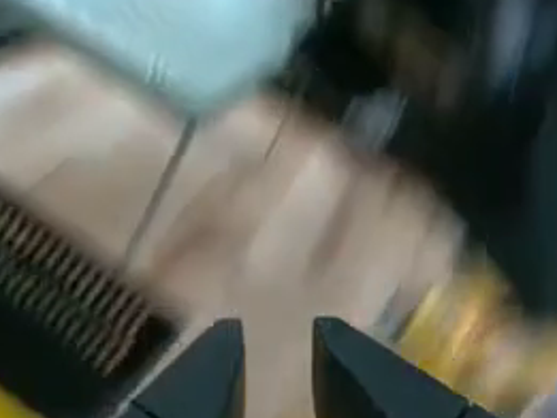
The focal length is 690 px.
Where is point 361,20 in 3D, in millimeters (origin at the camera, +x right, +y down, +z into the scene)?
(26, -60, 225)

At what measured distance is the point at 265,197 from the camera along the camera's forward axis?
605mm

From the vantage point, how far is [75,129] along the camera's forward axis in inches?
21.31

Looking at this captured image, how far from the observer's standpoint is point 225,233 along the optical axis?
0.528 metres

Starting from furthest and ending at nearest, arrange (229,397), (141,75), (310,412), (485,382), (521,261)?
(485,382) → (310,412) → (141,75) → (521,261) → (229,397)

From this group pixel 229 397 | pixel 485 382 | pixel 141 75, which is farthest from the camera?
pixel 485 382

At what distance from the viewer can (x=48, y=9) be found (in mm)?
307

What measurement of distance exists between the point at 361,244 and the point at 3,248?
0.351m

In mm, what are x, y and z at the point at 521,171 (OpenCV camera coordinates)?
(70, -11, 208)

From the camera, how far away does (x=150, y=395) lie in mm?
75

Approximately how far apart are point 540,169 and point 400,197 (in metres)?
0.549

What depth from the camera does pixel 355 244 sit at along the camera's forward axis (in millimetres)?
620

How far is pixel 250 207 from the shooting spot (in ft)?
1.895

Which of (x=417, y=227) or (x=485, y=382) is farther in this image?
(x=417, y=227)

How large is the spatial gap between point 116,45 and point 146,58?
1.5 centimetres

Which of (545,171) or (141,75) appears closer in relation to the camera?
(545,171)

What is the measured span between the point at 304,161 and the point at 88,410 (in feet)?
1.398

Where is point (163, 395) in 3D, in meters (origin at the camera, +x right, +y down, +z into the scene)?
(-0.013, 0.020, 0.075)

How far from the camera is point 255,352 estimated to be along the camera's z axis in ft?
1.419

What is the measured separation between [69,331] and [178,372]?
291mm

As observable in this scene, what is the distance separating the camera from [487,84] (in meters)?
0.223

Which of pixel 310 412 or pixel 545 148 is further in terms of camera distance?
pixel 310 412

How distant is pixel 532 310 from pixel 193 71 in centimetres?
20.7
